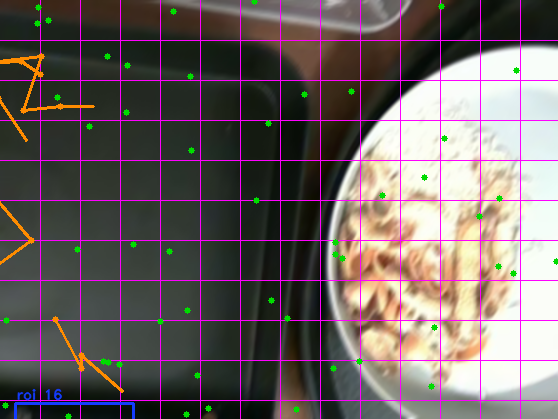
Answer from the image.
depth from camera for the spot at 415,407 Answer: Around 266 mm.
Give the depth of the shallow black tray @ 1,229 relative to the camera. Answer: Looks like 261 mm.
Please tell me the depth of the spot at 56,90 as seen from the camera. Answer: Looks like 257 mm.
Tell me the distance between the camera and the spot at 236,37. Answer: About 262 mm.
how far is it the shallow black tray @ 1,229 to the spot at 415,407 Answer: About 208 mm, straight-line.
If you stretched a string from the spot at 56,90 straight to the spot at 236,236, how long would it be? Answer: roughly 102 mm
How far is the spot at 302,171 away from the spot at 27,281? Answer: ~135 mm
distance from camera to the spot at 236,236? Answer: Approximately 268 mm.
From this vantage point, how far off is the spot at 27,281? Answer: Estimated at 264 mm.
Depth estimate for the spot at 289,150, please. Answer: 261 mm.
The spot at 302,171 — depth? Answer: The depth is 252 mm.
